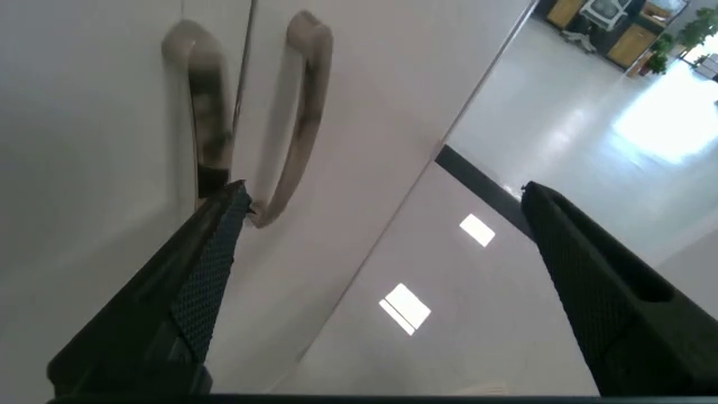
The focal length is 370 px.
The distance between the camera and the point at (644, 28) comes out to 3.86 meters.
